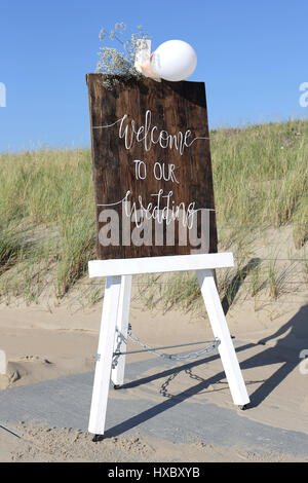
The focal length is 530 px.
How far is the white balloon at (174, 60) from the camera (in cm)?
298.8
